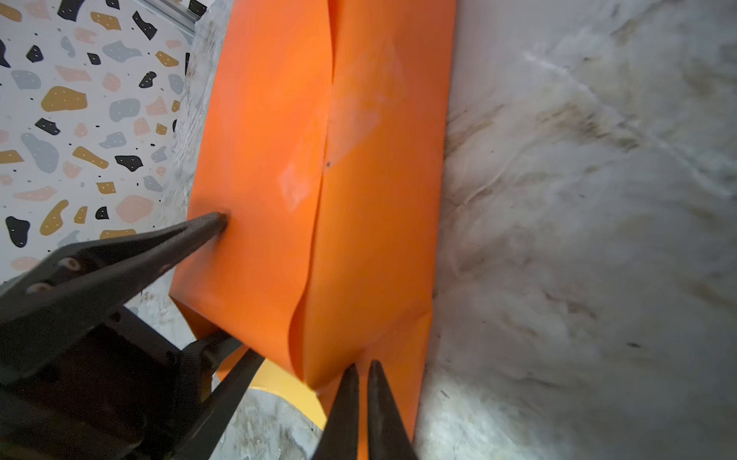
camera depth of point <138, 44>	541 millimeters.
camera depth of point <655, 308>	83 millimeters.
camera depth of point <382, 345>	102 millimeters.
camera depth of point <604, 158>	97 millimeters.
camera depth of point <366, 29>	91 millimeters.
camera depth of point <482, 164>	125 millimeters.
